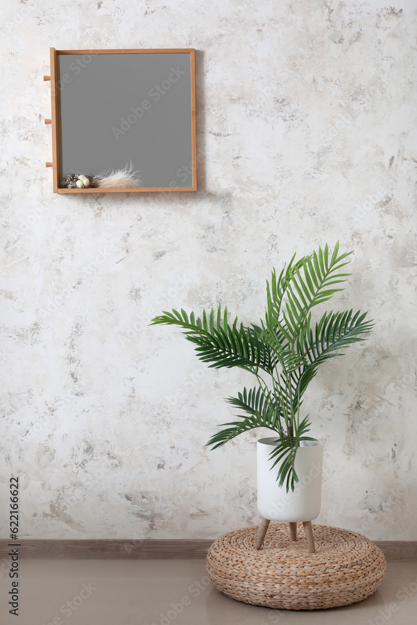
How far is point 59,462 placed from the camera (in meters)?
2.11

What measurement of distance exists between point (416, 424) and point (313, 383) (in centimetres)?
45

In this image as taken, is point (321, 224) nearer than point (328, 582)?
No

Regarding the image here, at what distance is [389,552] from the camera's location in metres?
2.08

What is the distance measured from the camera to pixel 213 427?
82.3 inches

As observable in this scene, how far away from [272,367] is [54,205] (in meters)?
1.09

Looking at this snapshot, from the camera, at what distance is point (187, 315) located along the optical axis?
204cm

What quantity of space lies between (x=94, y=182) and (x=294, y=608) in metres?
1.70

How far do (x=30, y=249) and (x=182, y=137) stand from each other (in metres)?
0.76

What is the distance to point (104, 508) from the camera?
2102mm

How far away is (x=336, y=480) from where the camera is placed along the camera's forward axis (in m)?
2.08

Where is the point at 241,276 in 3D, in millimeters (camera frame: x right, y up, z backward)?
(132, 146, -2082)

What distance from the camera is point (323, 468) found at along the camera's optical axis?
6.86ft

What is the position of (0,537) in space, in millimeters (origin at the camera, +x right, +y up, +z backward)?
(-866, -940, -2139)

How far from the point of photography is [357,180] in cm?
206

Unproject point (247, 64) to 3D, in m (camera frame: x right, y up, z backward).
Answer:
(0.15, 0.99, -2.05)

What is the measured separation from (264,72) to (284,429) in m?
1.44

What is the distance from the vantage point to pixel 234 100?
2059 mm

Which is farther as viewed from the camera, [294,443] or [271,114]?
[271,114]

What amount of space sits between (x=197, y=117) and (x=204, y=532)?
1687 mm

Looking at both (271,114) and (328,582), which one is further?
(271,114)
